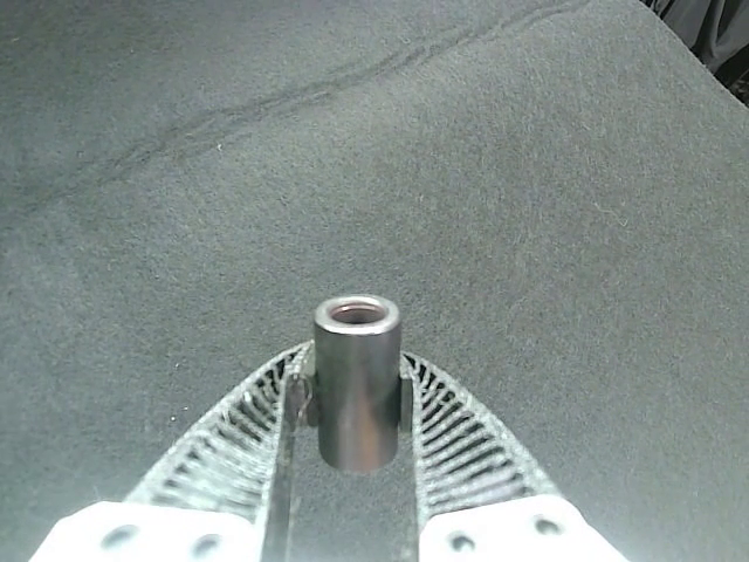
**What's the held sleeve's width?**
0.019 meters.

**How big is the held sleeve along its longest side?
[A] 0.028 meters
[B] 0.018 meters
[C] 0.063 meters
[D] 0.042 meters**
[D] 0.042 meters

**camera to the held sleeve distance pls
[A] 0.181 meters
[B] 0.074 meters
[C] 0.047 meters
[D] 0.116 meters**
[D] 0.116 meters

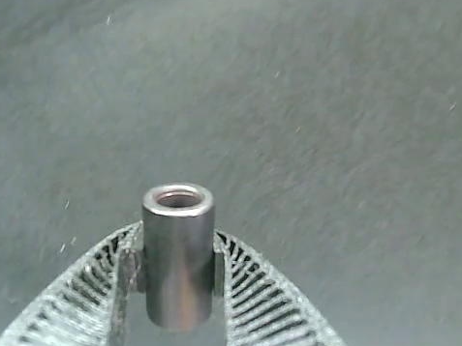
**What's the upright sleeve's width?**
0.020 meters.

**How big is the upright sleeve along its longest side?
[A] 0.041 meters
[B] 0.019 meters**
[A] 0.041 meters

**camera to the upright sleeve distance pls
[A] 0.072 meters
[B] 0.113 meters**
[B] 0.113 meters

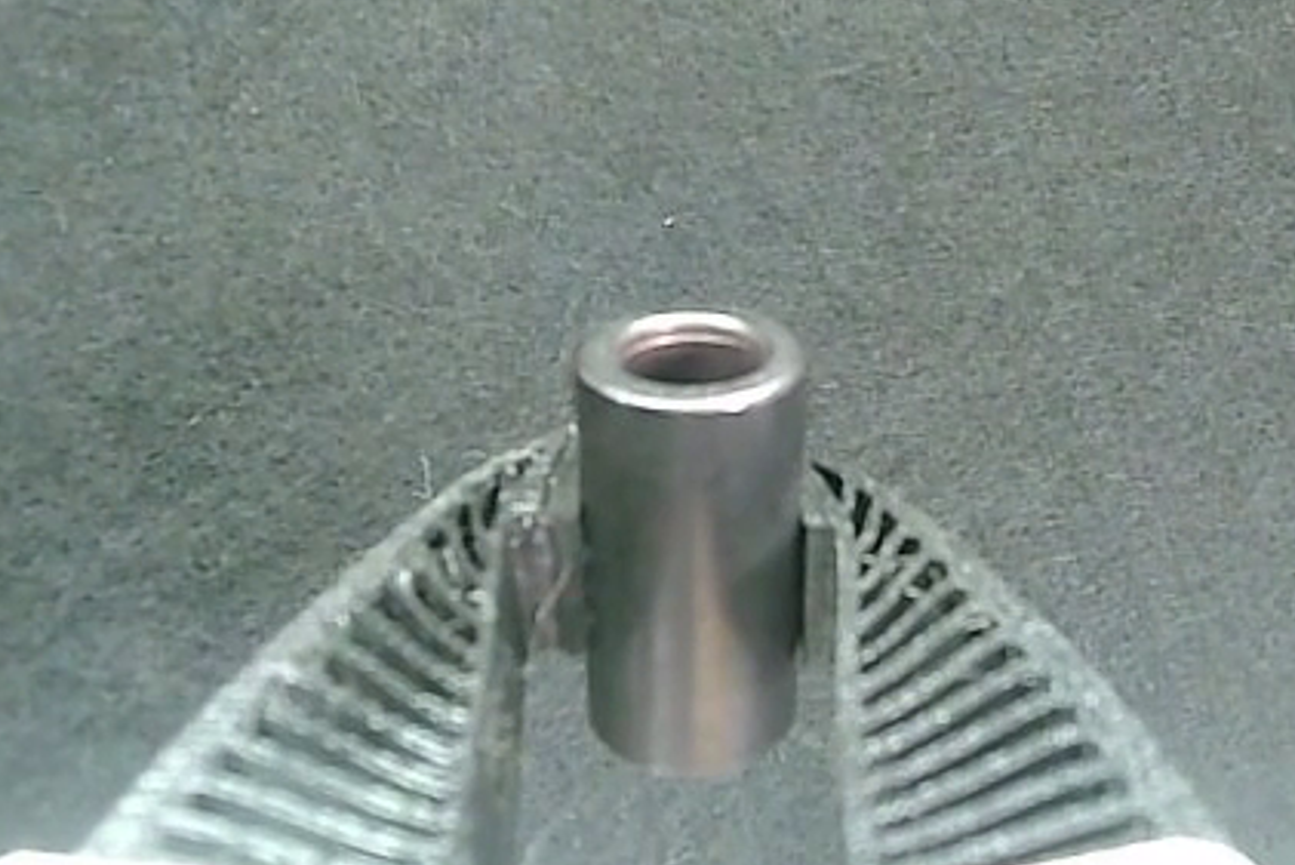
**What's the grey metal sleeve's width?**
0.019 meters.

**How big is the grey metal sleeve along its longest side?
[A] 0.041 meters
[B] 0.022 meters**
[A] 0.041 meters

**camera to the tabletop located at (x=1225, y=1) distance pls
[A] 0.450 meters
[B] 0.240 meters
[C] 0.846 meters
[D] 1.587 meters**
[B] 0.240 meters

